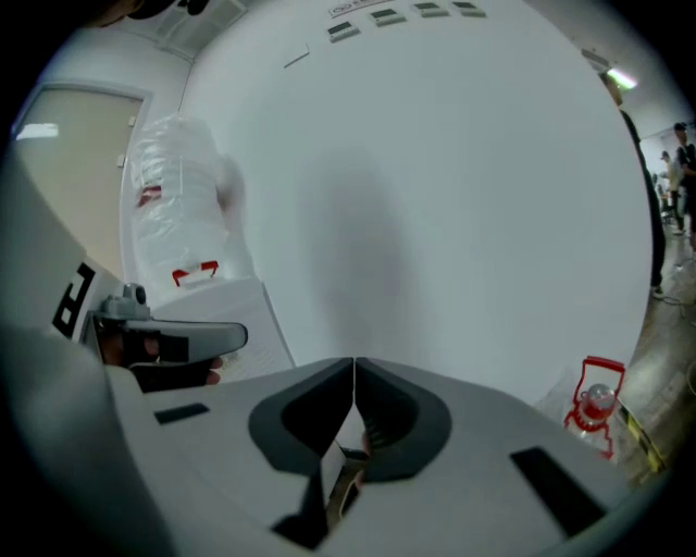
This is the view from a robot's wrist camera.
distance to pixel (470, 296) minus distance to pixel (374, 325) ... -7.4 cm
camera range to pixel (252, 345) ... 34.0 cm
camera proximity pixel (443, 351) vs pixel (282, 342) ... Pixel (443, 351)
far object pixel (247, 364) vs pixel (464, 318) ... Pixel (247, 364)
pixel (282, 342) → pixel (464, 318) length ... 44.9 cm
